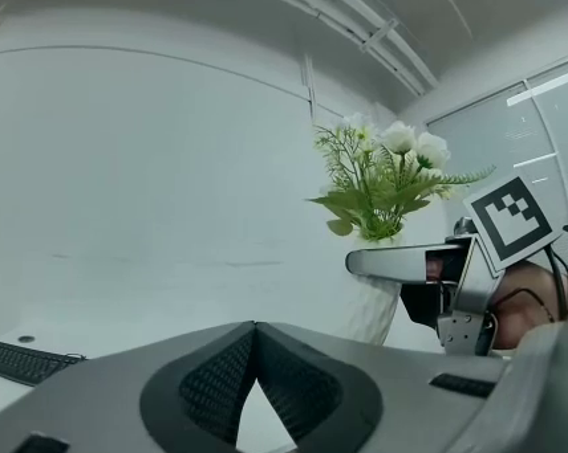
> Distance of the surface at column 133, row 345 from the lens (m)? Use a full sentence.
In this image, the depth of the surface at column 133, row 345 is roughly 0.650 m.
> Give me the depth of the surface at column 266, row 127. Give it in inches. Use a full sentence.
Looking through the camera, the surface at column 266, row 127 is about 46.4 in away.
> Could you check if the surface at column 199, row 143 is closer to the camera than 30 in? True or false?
false
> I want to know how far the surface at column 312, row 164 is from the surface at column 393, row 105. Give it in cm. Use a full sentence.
The real-world distance between the surface at column 312, row 164 and the surface at column 393, row 105 is approximately 208.6 cm.
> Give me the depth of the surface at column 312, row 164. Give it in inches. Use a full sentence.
From the viewpoint of this photo, the surface at column 312, row 164 is 52.4 in away.
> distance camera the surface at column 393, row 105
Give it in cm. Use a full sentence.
The surface at column 393, row 105 has a depth from the camera of 235.5 cm.
